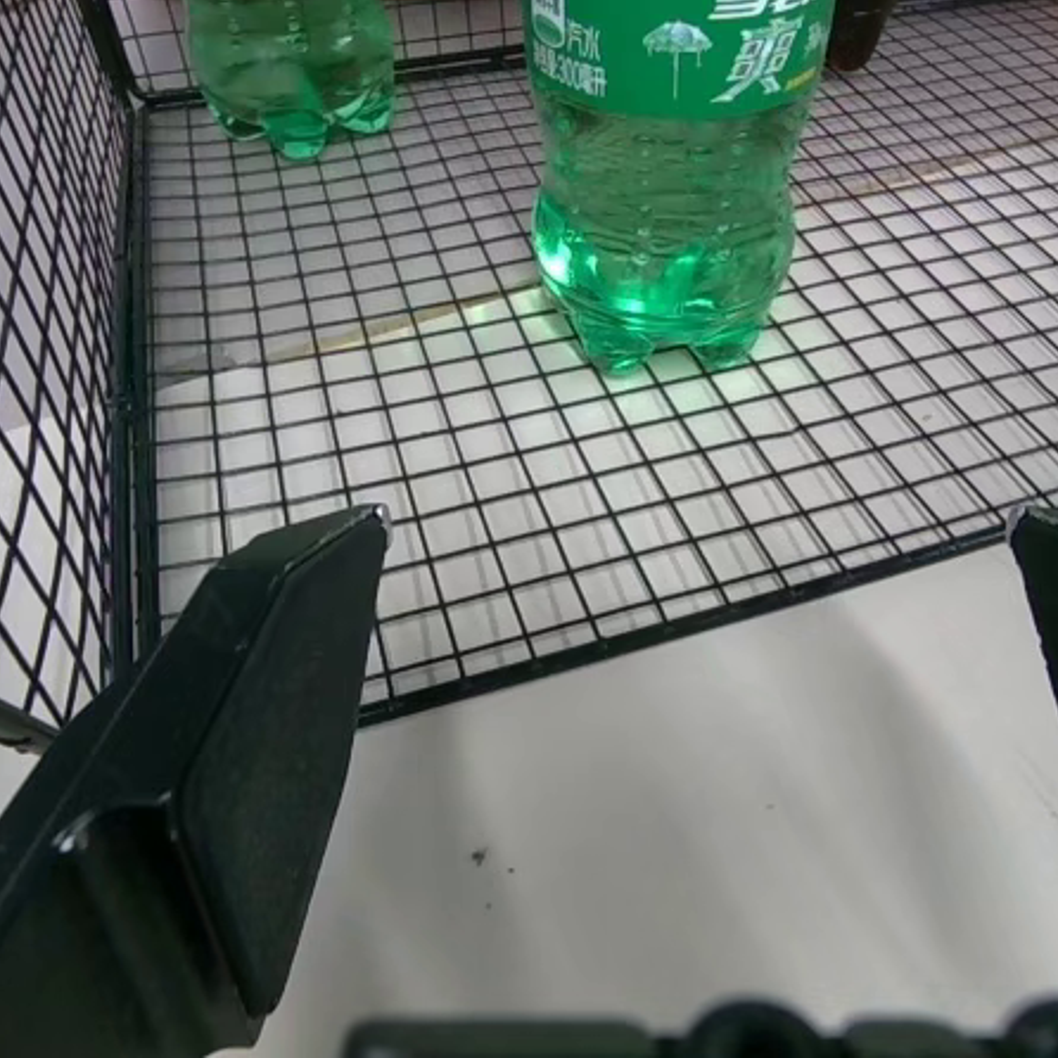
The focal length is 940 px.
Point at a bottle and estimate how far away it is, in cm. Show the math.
Position in the image: (290, 51)
Endpoints: (191, 47), (379, 8)
Apparent size = √((379 - 191)² + (47 - 8)²) = 192 px
Actual size ≈ 5.7 cm
Depth = focal length × actual size / apparent size = 940 × 5.7 / 192 = 27.9 cm
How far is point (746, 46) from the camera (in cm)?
16.8
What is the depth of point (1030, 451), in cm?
21.4
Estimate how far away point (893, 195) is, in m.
0.294
